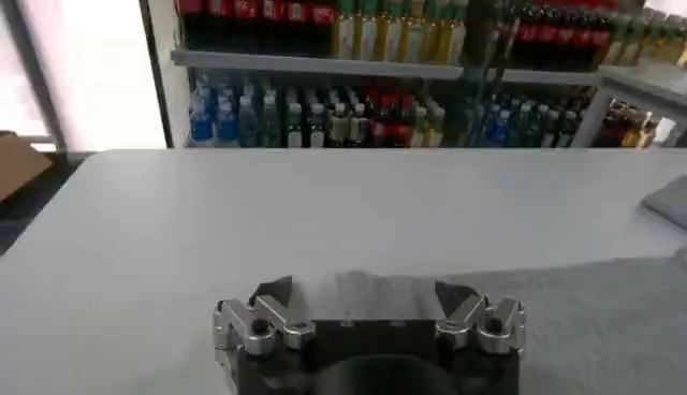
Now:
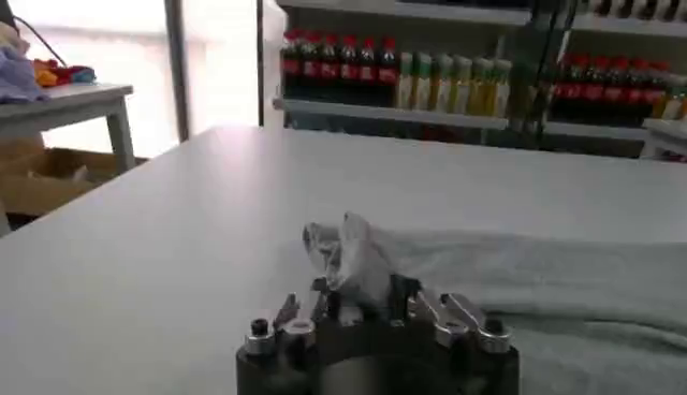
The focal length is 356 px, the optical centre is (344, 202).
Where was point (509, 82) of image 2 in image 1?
[465, 21]
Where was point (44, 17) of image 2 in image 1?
out of view
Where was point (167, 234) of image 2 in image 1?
out of view
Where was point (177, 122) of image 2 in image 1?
[27, 77]
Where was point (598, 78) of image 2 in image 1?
[553, 18]
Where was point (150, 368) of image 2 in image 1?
out of view
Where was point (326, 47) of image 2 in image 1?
out of view
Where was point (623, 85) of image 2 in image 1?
[575, 25]
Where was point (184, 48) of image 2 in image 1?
out of view
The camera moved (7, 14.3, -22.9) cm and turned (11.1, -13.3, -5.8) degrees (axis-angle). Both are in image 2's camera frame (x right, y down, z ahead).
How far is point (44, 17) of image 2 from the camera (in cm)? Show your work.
Match in image 1: out of view, so can't triangulate
Depth ≈ 188.1 cm
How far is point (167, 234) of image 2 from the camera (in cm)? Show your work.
Match in image 1: out of view, so can't triangulate
Depth ≈ 27.6 cm
